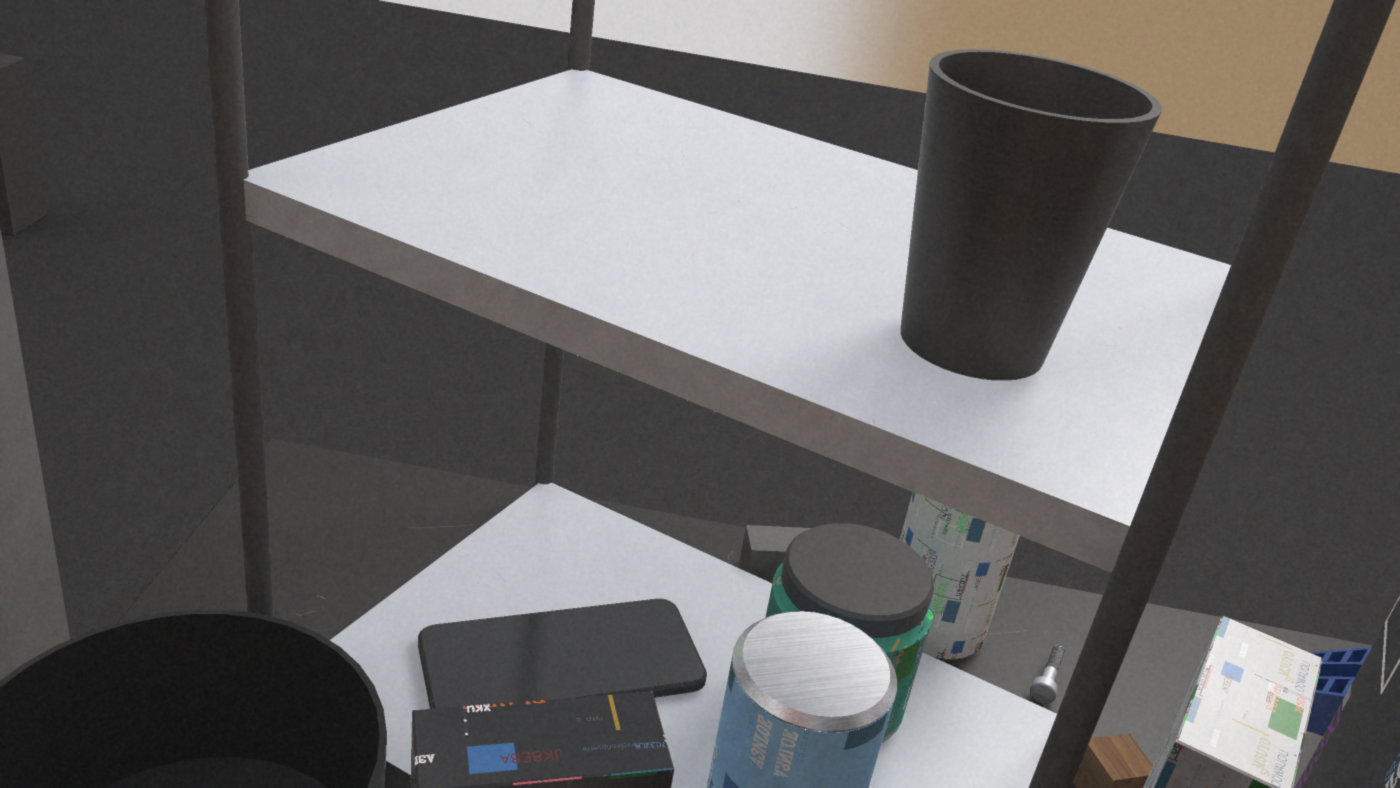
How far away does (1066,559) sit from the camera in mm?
2242

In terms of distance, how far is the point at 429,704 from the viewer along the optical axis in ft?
2.064

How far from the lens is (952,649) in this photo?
0.733 meters

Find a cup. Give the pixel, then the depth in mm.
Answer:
(1012, 203), 382 mm

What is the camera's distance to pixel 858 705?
1.701 ft

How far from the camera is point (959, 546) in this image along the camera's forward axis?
2.279 ft

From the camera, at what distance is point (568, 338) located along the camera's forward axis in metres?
0.433

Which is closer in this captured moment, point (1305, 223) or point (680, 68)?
point (1305, 223)

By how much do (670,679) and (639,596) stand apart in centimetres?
7.9

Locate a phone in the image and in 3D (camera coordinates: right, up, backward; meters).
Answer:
(561, 655), at (-0.076, -0.143, -0.665)

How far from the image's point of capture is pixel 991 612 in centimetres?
73.4

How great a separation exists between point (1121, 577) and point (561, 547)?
0.456 meters

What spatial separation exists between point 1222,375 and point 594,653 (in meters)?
0.428

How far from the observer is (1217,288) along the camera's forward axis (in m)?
0.523

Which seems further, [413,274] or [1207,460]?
[1207,460]

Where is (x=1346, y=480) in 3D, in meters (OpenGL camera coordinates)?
(1.398, -0.187, -2.632)

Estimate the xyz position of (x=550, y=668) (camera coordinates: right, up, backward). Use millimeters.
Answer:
(-81, -148, -656)

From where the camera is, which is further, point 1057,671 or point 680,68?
point 680,68

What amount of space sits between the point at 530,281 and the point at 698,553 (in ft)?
1.201
